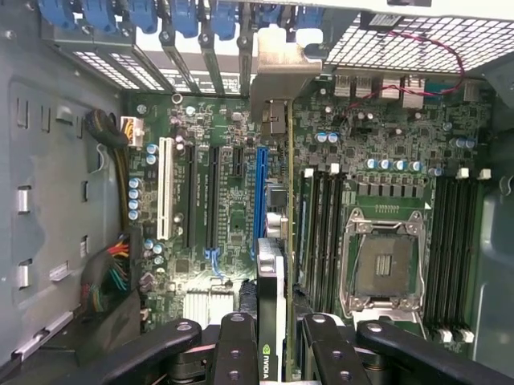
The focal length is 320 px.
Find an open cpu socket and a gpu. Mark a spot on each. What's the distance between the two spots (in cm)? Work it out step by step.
Open cpu socket: pixel (384, 261), depth ≈ 28.8 cm
Gpu: pixel (271, 280), depth ≈ 13.2 cm
Offset in the image plane ≈ 11.3 cm
Depth offset = 28.8 - 13.2 = 15.6 cm
Straight-line distance = √(offset in the image plane² + depth offset²) = √(11.3² + 15.6²) = 19.3 cm
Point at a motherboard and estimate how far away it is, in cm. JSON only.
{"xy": [233, 216], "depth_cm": 28.1}
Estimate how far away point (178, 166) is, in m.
0.28
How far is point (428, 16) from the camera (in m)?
0.13
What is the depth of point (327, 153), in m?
0.28
